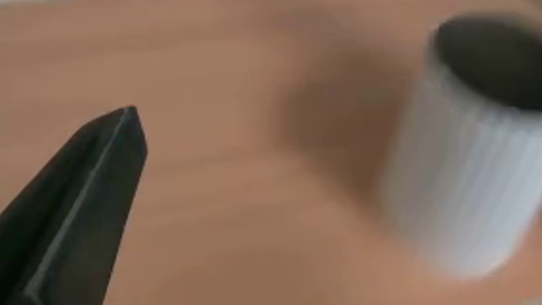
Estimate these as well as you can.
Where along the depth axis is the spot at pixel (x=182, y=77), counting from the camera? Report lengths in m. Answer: I'd say 0.73 meters.
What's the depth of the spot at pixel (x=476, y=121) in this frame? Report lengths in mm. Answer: I'd estimate 453 millimeters.
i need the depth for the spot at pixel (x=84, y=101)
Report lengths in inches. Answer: 27 inches from the camera.
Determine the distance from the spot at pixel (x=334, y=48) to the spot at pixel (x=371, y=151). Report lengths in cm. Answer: ~19 centimeters
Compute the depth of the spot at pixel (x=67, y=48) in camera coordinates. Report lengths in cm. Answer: Maybe 74 centimeters.
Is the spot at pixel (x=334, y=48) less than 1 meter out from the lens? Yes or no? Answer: yes
